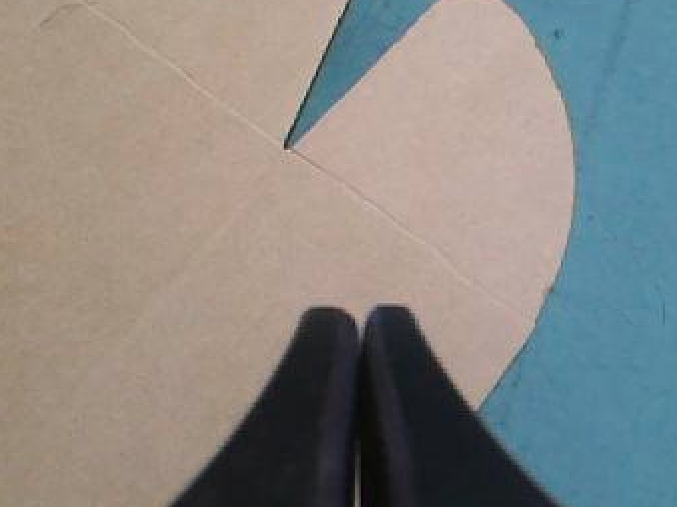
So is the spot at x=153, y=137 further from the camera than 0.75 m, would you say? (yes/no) no
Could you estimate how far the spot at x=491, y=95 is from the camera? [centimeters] approx. 34.6 cm
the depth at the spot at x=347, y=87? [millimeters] approx. 349 mm
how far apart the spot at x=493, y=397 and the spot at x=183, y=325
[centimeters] approx. 10.1 cm
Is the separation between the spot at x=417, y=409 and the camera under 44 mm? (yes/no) no
